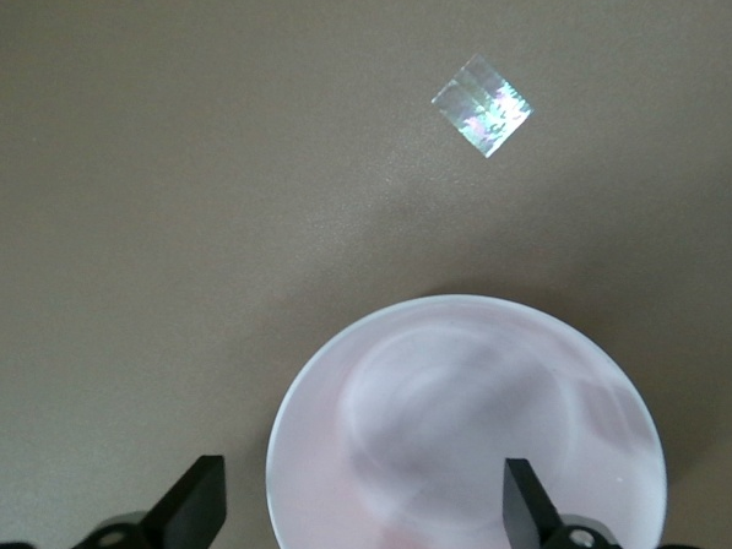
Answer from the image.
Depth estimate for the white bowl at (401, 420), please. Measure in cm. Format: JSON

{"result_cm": 18.4}

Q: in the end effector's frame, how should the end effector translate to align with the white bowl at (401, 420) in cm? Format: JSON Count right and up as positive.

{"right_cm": 1.2, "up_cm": 0.9}

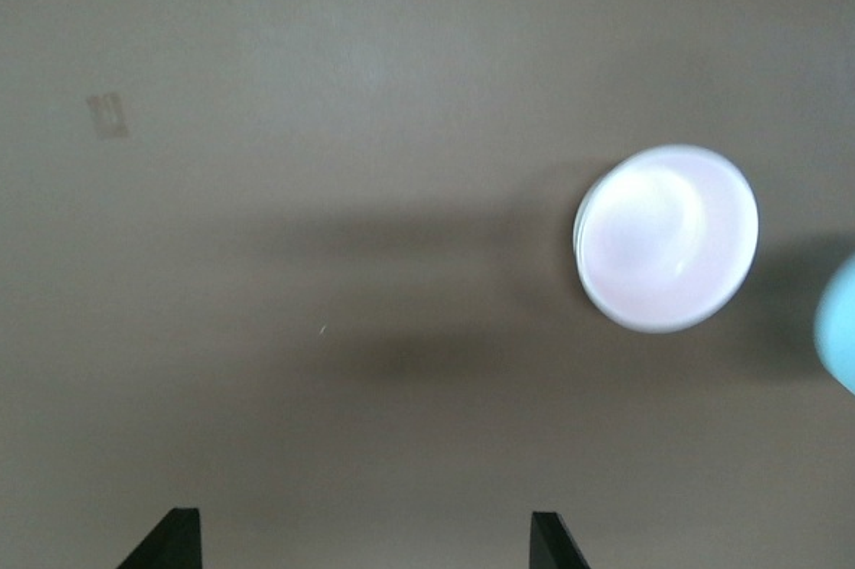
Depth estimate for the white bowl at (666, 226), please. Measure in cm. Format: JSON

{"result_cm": 41.1}

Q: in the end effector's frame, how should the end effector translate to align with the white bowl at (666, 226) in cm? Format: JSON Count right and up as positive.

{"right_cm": 20.4, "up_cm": 10.3}

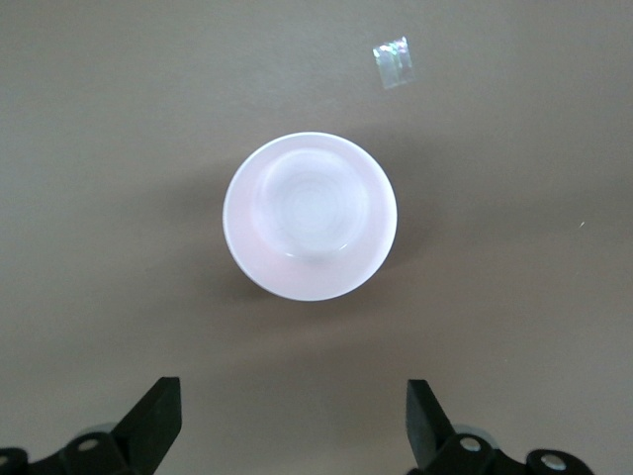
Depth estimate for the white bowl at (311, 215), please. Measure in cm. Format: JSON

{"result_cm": 31.0}

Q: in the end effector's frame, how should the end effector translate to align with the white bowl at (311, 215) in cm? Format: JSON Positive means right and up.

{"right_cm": 0.3, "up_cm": 7.1}

